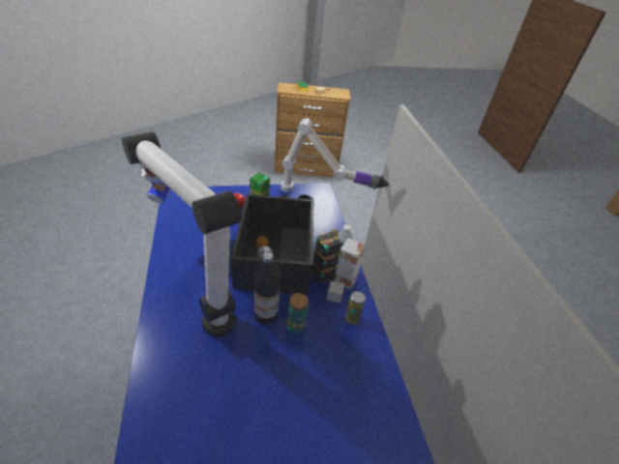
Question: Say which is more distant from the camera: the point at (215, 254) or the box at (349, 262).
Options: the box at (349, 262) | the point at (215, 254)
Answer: the box at (349, 262)

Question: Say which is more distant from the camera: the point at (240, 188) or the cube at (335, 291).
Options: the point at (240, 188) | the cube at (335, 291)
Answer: the point at (240, 188)

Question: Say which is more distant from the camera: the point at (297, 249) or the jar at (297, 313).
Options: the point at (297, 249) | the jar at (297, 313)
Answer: the point at (297, 249)

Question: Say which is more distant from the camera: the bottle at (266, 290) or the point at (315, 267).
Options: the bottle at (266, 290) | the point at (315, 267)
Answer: the point at (315, 267)

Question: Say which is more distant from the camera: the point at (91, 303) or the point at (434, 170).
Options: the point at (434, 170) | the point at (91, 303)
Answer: the point at (91, 303)

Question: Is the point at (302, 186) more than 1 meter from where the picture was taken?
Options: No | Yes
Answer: Yes

